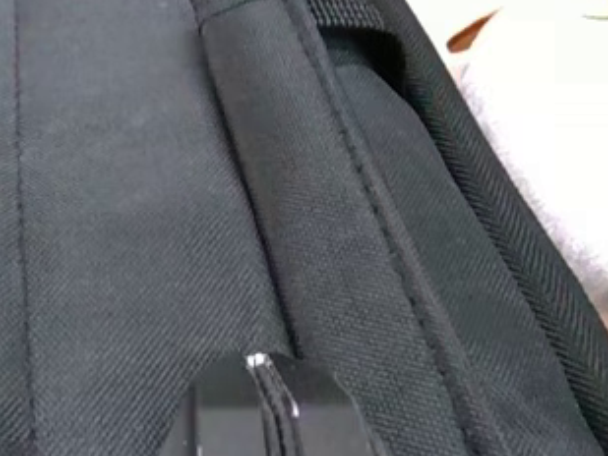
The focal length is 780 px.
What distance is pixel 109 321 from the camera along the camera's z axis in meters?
0.11

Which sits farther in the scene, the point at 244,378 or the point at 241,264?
the point at 241,264

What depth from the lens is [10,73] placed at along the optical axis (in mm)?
152

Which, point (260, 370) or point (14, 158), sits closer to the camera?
point (260, 370)

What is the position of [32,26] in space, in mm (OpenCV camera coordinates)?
(-59, -44, 167)

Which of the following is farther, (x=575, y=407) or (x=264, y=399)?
(x=575, y=407)

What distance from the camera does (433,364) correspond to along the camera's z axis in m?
0.10

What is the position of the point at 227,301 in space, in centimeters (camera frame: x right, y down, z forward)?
(-1.1, 1.1, 11.2)

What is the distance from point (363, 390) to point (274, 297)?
2.2 cm

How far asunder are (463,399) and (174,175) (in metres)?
0.06

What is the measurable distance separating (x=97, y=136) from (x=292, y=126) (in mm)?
36

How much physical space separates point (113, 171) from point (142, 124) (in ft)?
0.05

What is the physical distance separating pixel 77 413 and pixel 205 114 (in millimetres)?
67

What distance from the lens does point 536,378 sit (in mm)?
111

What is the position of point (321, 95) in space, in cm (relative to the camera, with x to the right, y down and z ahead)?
(0.2, -2.2, 13.3)

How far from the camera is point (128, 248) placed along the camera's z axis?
118 millimetres

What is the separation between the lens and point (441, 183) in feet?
0.43

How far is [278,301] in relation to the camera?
0.370ft

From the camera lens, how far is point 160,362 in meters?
0.10

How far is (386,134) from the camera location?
0.14 meters
